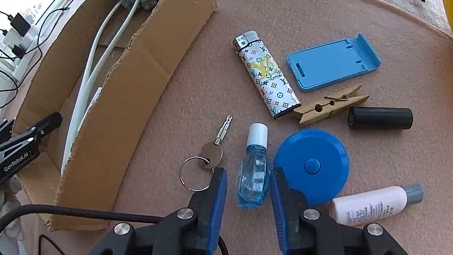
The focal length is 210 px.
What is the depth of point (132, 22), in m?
0.216
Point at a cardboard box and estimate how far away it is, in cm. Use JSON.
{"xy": [145, 58], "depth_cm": 13.5}
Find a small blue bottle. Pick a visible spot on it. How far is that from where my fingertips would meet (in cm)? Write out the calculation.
Where the fingertips would meet: at (249, 177), depth ≈ 12.9 cm
Small blue bottle: at (253, 175), depth ≈ 11.7 cm
Forward = object depth − fingertip depth = 11.7 − 12.9 = -1.2 cm
Right of the fingertips ≈ 0.2 cm
Down from the fingertips ≈ -0.5 cm
Distance = √(forward² + right² + down²) = √((-1.2)² + 0.2² + (-0.5)²) = 1.3 cm
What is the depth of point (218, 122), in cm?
16.0
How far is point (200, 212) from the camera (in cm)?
8.1
